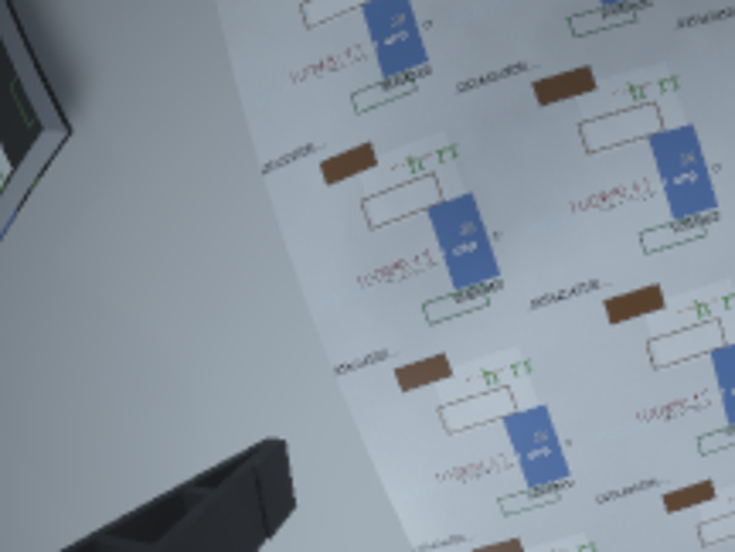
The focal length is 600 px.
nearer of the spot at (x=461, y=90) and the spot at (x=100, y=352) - The spot at (x=461, y=90).
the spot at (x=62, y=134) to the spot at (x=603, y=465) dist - 21.8cm.
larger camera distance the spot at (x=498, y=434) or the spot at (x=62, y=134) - The spot at (x=62, y=134).
